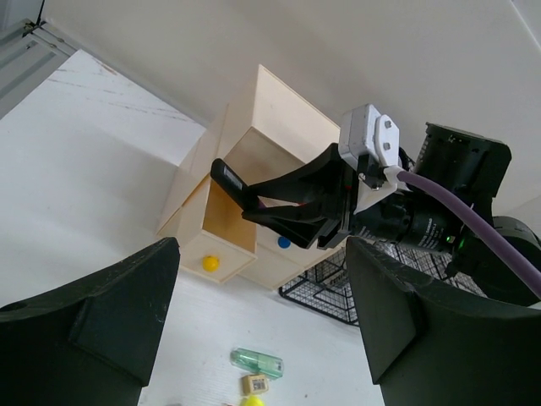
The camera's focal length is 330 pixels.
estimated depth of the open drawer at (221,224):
46.0 cm
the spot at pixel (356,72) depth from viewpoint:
66.6 cm
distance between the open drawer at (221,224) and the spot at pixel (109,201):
16.5 cm
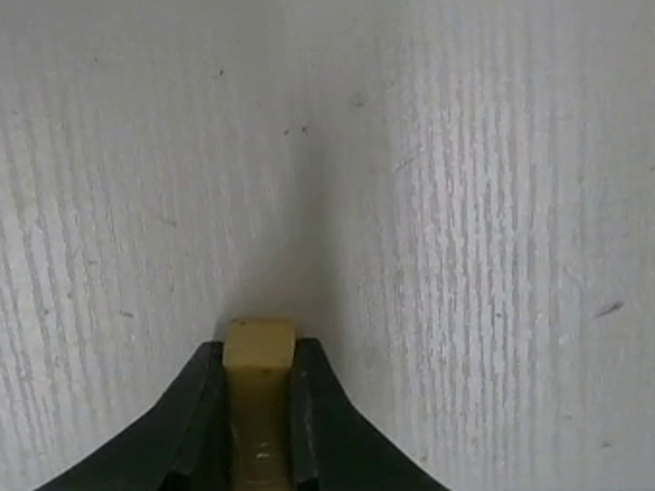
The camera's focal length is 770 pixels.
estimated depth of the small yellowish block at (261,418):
12.9 cm
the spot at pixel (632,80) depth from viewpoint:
13.7 cm
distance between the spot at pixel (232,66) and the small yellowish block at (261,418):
6.1 cm
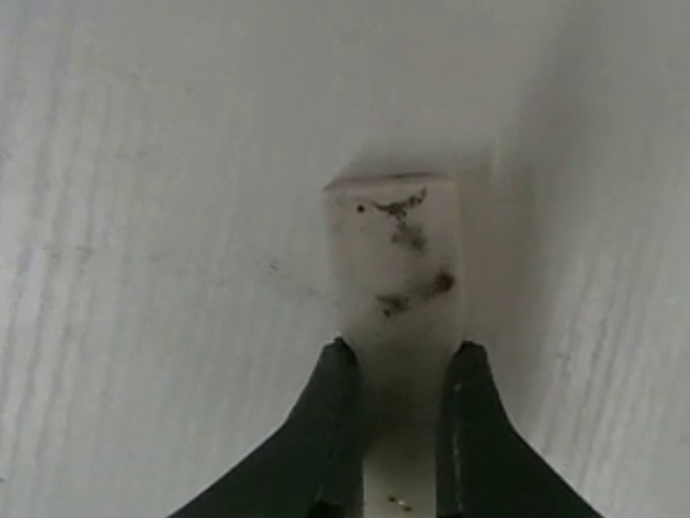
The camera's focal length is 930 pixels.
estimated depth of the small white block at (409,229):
14.2 cm
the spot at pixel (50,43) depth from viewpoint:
14.4 cm
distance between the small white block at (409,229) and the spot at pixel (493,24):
3.4 cm
